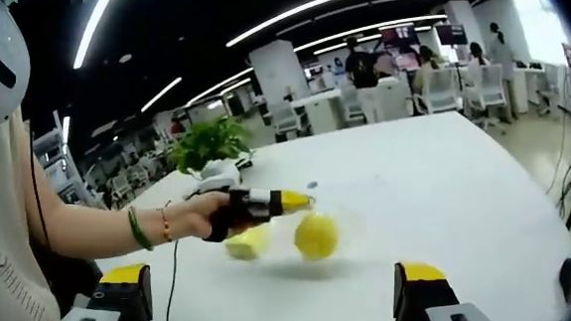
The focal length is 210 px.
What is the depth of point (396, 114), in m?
2.592
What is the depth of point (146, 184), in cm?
511.7
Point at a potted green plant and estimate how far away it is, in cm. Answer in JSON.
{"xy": [215, 139], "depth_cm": 85.3}
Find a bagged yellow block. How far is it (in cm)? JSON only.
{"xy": [246, 245], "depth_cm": 45.6}
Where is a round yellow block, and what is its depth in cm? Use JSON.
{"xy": [317, 231], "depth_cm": 32.6}
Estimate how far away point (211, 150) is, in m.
0.839
